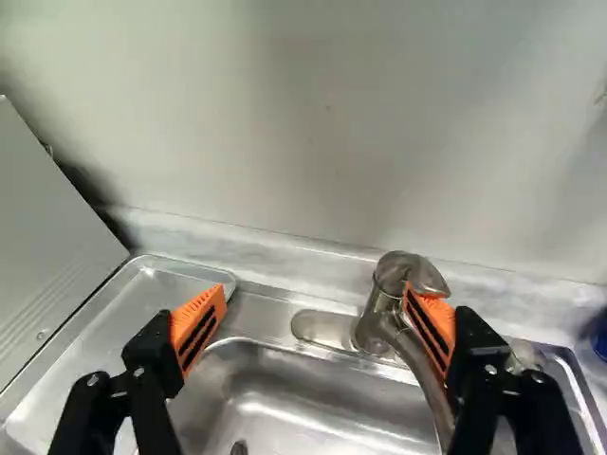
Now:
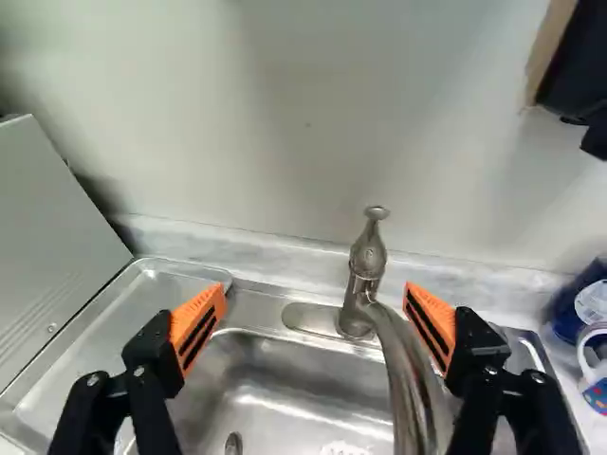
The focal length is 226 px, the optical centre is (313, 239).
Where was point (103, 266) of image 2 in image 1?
[97, 266]
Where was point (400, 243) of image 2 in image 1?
[426, 247]
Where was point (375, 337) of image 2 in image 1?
[395, 356]
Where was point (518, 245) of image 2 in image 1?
[566, 256]
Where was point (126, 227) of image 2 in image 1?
[120, 220]
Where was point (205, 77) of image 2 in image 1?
[203, 46]
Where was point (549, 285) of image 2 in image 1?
[594, 300]
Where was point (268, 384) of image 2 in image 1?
[275, 391]
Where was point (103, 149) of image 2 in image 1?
[91, 135]
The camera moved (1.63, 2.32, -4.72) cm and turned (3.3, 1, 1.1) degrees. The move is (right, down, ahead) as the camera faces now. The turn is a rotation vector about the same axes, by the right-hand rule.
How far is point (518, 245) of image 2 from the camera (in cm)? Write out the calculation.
Same point in image 1: (566, 256)
Lens distortion: too large to triangulate
Depth ≈ 34.2 cm
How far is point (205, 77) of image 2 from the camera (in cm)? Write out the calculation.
Same point in image 1: (203, 46)
Lens distortion: small
With the camera's turn undone = (203, 46) rotated by (-3.3, -1, -1.1) degrees = (200, 68)
Parallax in y = 68 − 77 = -9 px, too small to triangulate
Depth ≈ 28.1 cm
